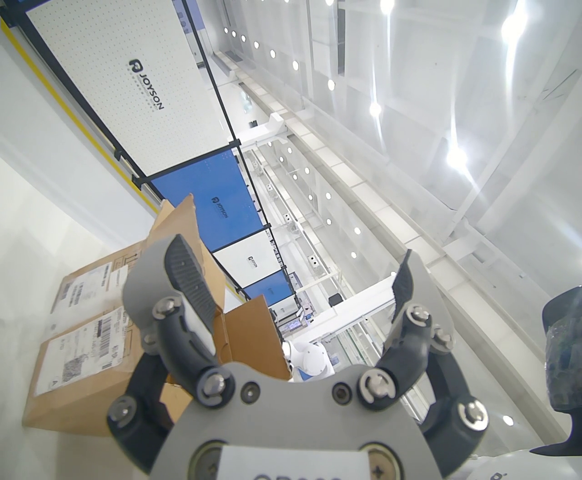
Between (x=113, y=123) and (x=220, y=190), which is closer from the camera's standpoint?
(x=113, y=123)

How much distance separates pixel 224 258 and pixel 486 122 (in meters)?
4.94

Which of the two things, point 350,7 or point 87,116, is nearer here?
point 87,116

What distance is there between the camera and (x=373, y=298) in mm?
5491

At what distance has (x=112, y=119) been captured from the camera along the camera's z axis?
5.915 ft

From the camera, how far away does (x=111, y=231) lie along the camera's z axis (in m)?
1.61

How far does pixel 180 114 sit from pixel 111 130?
62.4 centimetres

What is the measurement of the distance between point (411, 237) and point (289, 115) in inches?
235.58

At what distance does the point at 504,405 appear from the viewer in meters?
3.92

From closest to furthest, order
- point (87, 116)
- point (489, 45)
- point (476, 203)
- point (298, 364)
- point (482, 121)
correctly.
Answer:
point (298, 364)
point (87, 116)
point (489, 45)
point (482, 121)
point (476, 203)

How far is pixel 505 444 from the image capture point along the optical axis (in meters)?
3.88

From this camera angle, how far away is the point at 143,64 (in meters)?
1.64

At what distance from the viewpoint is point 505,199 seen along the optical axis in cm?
346.5

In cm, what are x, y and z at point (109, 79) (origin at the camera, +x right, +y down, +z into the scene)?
(-150.6, -129.3, 160.7)

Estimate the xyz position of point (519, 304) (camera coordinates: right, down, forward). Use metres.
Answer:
(4.210, 1.220, 3.795)

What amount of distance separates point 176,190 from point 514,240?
17.607 feet

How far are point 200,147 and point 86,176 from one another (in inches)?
42.16

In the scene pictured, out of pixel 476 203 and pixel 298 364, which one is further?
pixel 476 203

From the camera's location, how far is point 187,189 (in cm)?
257.7

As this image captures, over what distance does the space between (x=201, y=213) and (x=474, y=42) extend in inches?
188.93

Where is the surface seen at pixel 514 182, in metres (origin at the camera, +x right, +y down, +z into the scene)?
(3.498, -0.925, 3.239)

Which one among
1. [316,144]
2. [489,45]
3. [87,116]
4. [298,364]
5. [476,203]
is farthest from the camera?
[316,144]

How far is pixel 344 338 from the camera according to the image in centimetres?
693.0
